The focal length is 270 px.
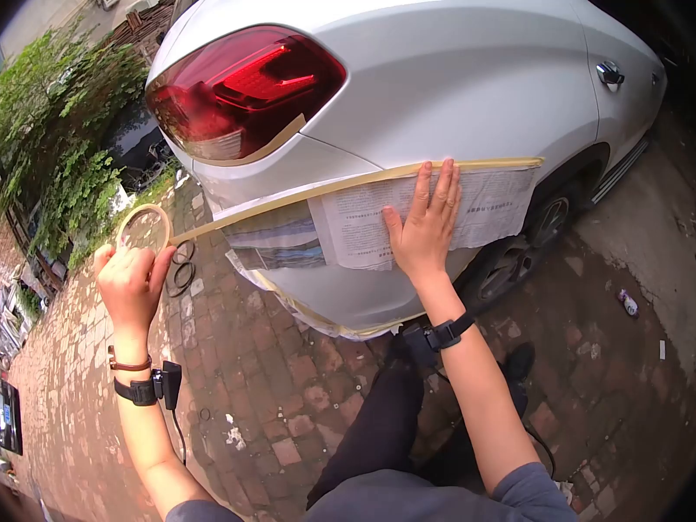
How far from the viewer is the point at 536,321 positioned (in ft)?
3.447

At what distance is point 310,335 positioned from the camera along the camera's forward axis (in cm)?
123.7

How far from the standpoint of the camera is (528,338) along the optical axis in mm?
997

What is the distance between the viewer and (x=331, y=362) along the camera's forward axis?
3.727 feet

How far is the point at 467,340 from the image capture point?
13.44 inches

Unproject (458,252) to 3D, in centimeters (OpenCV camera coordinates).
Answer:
(19.7, -1.5, 45.3)

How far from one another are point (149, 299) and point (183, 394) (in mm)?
1400

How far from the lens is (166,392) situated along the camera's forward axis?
0.284 metres

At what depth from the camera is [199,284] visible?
160.8cm

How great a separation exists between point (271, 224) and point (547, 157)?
19.80 inches

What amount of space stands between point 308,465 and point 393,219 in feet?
3.677

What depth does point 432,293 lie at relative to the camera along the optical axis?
36.6 cm

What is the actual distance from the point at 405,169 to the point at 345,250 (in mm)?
152

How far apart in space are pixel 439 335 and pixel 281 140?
1.088ft

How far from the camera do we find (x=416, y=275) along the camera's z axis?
381 millimetres

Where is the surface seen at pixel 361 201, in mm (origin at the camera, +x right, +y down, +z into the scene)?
(19, -81, 359)

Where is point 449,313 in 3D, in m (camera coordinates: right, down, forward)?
(0.143, 0.073, 0.354)
